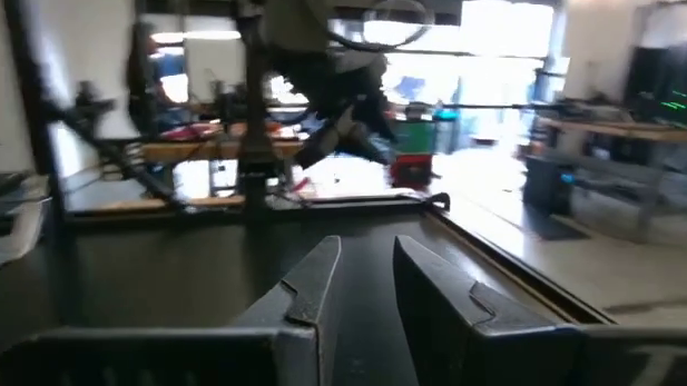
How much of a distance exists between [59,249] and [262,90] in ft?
1.36

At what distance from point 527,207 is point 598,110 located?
3.829ft

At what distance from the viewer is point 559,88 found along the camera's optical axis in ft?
15.55

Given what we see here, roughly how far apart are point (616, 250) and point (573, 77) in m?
2.83

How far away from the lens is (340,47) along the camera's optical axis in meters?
0.38

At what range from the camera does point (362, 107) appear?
0.43 metres

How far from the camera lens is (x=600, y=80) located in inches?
166.89

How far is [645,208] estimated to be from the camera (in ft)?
9.09

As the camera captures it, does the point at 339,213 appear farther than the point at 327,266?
Yes

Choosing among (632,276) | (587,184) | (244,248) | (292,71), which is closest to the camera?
(292,71)

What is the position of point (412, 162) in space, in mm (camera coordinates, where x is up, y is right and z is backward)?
(319, 731, -3880)

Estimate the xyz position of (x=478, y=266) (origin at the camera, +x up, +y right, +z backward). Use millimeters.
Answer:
(-111, 204, -551)

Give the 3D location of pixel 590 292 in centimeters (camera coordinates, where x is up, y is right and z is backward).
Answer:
(-56.6, 141.2, -206.8)

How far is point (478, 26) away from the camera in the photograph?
15.744 feet

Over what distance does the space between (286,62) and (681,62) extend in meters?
4.74

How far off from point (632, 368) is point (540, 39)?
19.209 feet

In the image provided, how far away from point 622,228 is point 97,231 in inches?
140.81

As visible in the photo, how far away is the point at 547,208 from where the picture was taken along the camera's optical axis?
339.9 cm

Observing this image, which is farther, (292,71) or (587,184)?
(587,184)

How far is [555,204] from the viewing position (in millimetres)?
3366

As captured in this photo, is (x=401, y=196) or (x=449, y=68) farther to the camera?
(x=449, y=68)

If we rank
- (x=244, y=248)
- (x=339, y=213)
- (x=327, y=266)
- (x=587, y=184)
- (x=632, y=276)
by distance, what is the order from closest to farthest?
(x=327, y=266), (x=244, y=248), (x=339, y=213), (x=632, y=276), (x=587, y=184)

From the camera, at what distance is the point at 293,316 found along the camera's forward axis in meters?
0.06
